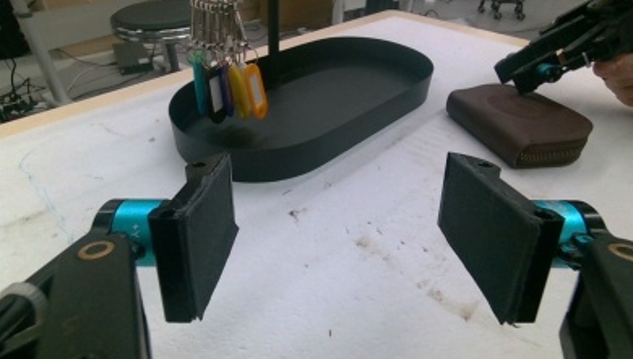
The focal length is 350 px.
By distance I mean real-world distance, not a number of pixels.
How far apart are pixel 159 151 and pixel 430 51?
1.302 ft

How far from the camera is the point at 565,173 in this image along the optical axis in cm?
28.9

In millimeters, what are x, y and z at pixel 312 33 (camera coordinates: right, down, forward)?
(-7, -247, 591)

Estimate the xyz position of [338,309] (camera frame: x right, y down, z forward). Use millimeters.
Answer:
(11, 69, 188)

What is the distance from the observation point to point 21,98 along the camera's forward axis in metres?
1.58

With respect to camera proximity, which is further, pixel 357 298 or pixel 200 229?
pixel 357 298

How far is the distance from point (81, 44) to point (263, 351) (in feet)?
8.18

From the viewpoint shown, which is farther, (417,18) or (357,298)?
(417,18)

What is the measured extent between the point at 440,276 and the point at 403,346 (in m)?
0.05

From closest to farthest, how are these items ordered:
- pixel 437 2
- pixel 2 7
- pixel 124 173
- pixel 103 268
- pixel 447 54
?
pixel 103 268, pixel 124 173, pixel 447 54, pixel 2 7, pixel 437 2

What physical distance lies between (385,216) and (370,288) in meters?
0.06

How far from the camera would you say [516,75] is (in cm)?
33.7

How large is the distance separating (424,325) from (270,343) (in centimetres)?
7.9

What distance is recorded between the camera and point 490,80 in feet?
1.41

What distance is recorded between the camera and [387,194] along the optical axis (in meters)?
0.26

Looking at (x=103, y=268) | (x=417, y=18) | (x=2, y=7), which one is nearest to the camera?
(x=103, y=268)

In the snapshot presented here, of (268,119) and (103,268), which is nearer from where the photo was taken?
(103,268)

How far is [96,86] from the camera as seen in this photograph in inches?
69.92

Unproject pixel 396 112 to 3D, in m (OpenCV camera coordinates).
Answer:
(0.076, -0.063, 0.337)

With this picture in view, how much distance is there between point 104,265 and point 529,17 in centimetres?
369.4

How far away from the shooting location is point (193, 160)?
0.878 feet

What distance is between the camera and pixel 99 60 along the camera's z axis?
79.97 inches

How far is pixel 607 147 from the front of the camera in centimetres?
32.2
